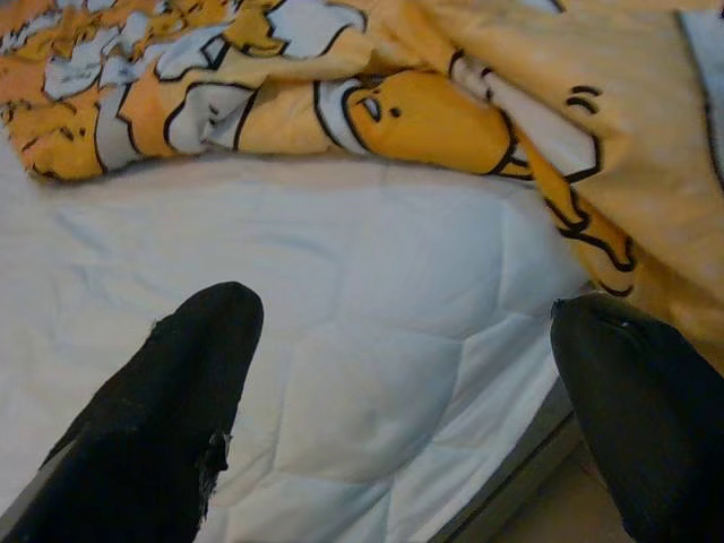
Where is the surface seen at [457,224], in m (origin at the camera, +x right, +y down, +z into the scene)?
(0.065, -0.037, 0.338)

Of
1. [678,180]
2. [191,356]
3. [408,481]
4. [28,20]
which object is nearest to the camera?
[191,356]

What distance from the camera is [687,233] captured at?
0.286m

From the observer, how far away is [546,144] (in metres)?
0.309

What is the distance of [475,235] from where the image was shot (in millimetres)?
333

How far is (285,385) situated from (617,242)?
24.8 cm

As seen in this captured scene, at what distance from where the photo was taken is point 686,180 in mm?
278

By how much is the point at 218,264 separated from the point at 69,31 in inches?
27.28

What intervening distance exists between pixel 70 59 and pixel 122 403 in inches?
33.56

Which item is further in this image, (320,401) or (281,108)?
(281,108)

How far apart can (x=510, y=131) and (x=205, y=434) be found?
322 millimetres

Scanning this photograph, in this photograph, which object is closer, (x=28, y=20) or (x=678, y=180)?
(x=678, y=180)

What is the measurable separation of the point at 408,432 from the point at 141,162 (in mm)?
396

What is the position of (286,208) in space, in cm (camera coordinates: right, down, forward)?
(-6.8, -5.6, 39.0)

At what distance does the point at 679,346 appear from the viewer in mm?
73

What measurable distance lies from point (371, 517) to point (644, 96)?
32.1 centimetres

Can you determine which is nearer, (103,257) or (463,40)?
(463,40)

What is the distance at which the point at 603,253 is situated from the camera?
0.325 metres

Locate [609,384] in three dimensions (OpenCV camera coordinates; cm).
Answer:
(4.1, 1.8, 7.8)

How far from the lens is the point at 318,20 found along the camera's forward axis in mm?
427

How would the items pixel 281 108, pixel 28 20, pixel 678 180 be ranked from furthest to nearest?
pixel 28 20 → pixel 281 108 → pixel 678 180

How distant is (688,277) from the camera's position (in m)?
0.294

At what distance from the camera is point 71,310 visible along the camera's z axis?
1.322 ft
